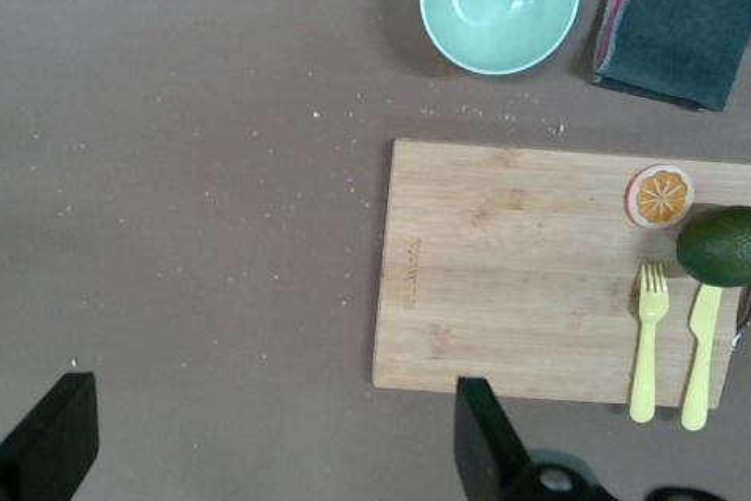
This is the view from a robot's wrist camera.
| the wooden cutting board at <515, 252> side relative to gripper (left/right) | Right. |
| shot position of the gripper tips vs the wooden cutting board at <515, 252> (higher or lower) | Lower. |
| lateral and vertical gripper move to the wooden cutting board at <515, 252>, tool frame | Right 18.6cm; down 5.7cm. |
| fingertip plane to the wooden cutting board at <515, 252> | 37.0cm. |
